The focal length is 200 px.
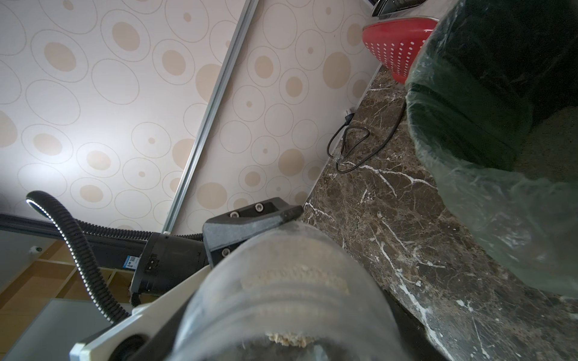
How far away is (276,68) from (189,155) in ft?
1.24

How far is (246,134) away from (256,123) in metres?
0.05

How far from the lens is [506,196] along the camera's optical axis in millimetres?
120

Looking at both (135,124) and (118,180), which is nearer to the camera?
(135,124)

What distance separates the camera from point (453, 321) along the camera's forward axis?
1.018ft

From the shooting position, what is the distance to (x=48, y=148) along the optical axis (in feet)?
1.75

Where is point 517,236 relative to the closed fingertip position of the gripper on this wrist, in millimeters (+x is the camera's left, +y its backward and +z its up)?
(-135, -24, 19)

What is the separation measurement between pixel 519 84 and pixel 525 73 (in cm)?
1.0

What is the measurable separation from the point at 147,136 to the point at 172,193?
18.8 centimetres

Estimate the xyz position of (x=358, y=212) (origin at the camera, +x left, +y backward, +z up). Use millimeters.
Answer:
(-188, -537, -82)

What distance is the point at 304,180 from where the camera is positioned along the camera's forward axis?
0.82 metres

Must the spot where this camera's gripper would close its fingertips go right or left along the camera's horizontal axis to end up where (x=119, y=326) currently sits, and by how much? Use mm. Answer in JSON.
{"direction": "left", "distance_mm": 75}

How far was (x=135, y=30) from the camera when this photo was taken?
497 millimetres

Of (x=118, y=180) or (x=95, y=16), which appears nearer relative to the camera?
(x=95, y=16)

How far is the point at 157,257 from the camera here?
0.20 metres

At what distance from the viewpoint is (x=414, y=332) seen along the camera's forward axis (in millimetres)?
81

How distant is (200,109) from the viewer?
2.009 feet

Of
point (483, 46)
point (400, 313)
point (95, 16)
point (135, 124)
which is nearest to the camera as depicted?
point (400, 313)

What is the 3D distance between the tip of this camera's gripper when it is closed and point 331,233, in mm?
532

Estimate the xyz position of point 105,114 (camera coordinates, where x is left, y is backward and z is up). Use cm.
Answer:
(49.2, -54.4, 16.3)

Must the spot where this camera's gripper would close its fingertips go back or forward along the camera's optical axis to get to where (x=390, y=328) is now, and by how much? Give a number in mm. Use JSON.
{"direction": "back", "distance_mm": 21}

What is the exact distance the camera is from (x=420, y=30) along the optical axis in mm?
314

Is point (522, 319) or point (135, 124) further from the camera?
point (135, 124)

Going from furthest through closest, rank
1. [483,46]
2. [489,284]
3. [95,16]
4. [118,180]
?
1. [118,180]
2. [95,16]
3. [489,284]
4. [483,46]

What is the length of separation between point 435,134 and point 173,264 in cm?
28.4

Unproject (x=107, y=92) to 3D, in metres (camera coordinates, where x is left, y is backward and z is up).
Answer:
(0.471, -0.527, 0.211)

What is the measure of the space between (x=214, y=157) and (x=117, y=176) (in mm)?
284
